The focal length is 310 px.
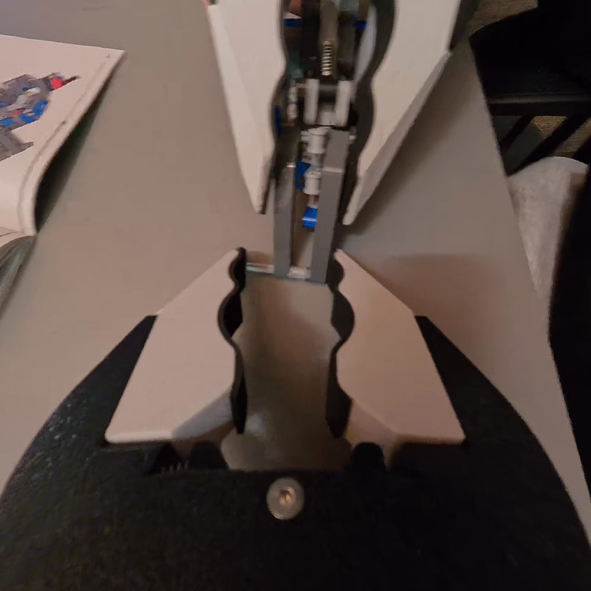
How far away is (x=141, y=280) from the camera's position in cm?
15.7

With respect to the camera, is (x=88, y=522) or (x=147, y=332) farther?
(x=147, y=332)

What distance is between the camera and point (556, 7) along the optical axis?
0.605 feet

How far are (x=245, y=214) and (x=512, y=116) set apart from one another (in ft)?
3.802

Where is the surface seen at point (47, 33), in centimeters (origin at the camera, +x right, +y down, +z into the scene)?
(-16.9, -17.9, 19.9)

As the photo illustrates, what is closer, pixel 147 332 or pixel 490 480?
pixel 490 480

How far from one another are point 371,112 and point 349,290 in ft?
0.204

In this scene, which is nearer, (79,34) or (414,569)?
(414,569)

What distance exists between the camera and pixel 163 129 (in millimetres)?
177

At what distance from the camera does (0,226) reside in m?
0.166

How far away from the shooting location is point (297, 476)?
0.177 ft

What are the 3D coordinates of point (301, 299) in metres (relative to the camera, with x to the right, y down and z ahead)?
(0.003, 0.001, 0.151)

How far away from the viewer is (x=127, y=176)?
0.171 m

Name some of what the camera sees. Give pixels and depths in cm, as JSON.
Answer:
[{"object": "grey table", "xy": [119, 196], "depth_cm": 16.9}, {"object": "light cross axle", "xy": [258, 268], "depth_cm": 15.4}, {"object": "assembly", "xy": [318, 140], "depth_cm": 11.5}]

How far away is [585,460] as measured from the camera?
0.142 metres

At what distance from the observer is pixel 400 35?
0.095 m

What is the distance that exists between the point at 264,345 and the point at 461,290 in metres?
0.097
